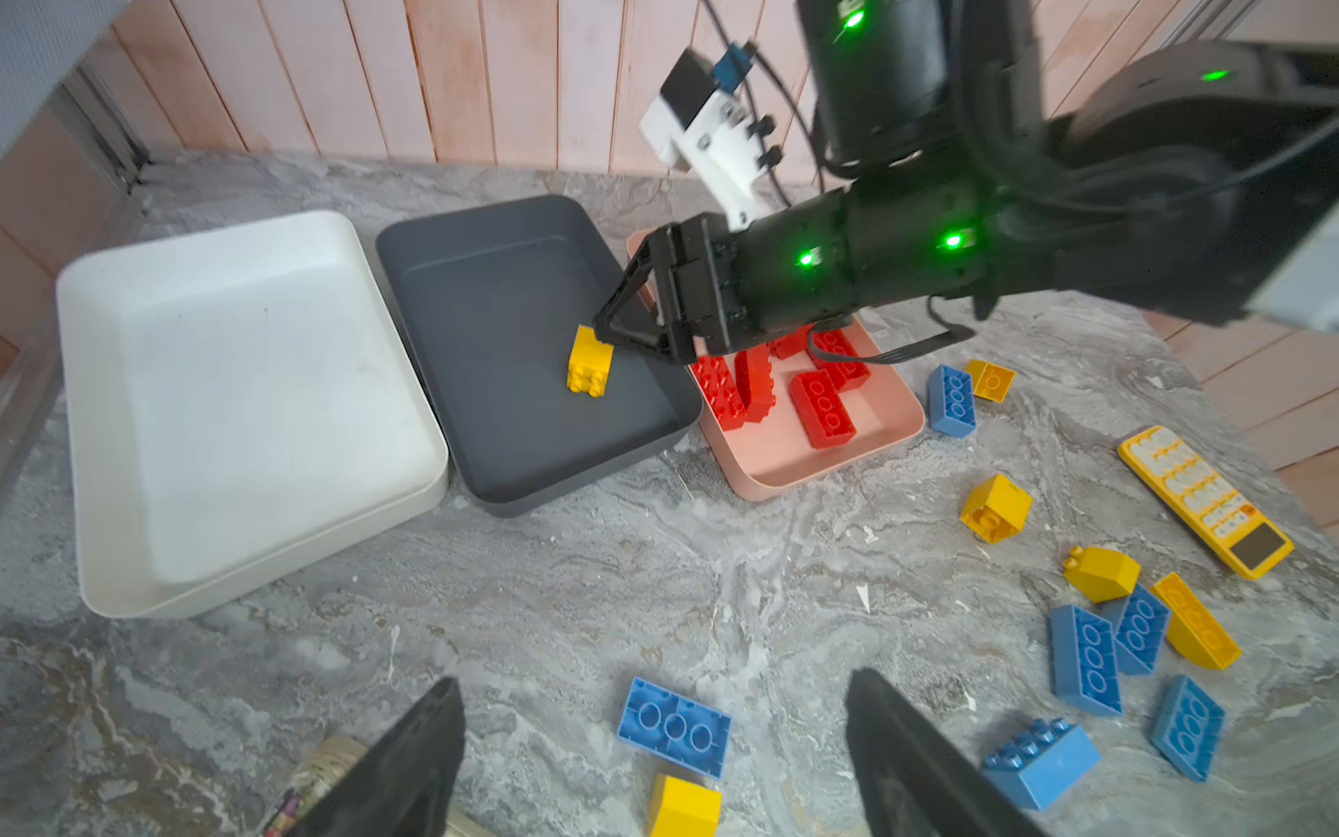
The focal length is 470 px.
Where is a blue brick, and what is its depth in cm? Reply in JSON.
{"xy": [667, 725], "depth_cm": 27.8}
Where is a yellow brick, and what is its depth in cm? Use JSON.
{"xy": [1099, 570], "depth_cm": 37.8}
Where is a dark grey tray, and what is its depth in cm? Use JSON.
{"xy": [504, 274], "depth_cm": 44.7}
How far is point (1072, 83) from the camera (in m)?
0.623
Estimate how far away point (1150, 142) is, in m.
0.143
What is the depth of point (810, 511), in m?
0.384
